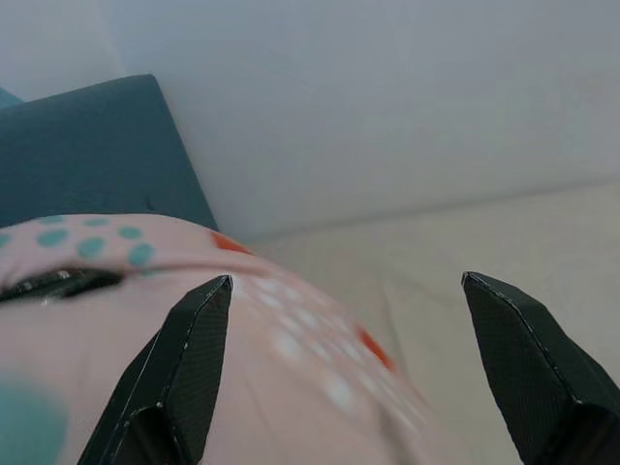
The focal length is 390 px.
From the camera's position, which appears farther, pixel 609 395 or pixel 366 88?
pixel 366 88

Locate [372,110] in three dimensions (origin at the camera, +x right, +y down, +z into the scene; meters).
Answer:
(0.136, -0.247, 0.836)

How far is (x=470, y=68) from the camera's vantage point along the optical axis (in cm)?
79.3

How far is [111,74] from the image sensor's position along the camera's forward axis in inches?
33.83

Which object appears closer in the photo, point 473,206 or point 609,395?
point 609,395

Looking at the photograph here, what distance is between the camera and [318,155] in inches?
34.80

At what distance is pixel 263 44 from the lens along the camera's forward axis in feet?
2.63

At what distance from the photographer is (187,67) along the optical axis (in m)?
0.84

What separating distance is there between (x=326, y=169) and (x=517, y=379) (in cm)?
83.0

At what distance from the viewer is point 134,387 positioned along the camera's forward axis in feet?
0.23

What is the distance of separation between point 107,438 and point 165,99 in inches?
35.97

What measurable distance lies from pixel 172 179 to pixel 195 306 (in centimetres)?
83.6

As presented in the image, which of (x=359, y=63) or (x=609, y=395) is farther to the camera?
(x=359, y=63)

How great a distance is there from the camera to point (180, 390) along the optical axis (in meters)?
0.07

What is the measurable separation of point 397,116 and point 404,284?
1.168 feet

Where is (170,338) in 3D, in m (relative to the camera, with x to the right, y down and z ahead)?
(-0.028, 0.023, 0.079)

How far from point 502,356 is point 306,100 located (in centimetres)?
80.6

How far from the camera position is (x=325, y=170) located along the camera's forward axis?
2.948 ft

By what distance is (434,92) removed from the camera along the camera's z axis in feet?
2.67

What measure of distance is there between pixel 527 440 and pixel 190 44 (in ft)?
2.96

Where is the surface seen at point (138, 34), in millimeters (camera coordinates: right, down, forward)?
(-361, -406, 824)
